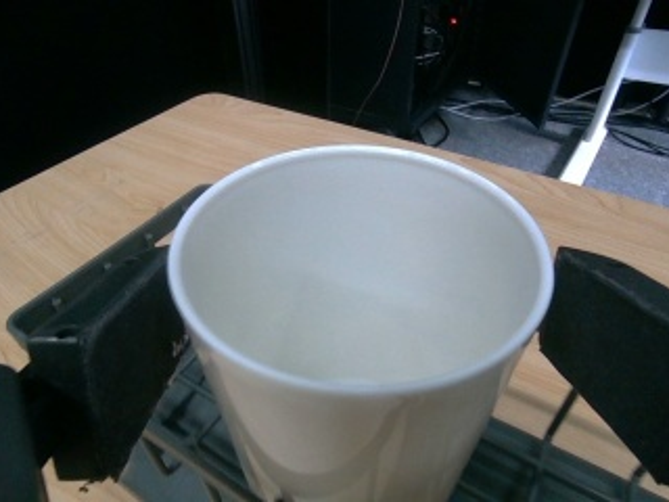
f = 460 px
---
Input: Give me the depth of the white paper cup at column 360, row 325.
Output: 13.9 centimeters
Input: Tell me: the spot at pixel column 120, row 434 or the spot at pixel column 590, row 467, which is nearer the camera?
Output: the spot at pixel column 120, row 434
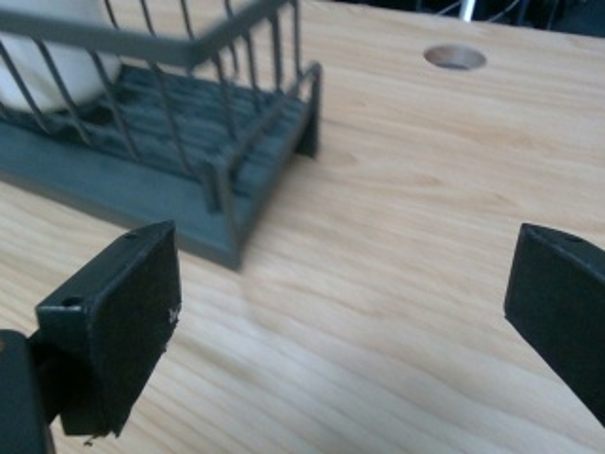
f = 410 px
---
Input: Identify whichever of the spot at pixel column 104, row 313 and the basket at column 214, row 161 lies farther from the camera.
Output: the basket at column 214, row 161
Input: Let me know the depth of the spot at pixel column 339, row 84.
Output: 31.1 centimeters
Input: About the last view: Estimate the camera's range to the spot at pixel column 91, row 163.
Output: 21.6 centimeters
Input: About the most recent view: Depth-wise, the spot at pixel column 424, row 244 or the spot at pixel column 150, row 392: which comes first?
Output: the spot at pixel column 150, row 392
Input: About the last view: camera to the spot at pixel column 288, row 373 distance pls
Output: 15.4 centimeters
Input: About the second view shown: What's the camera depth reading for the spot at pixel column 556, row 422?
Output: 14.0 centimeters
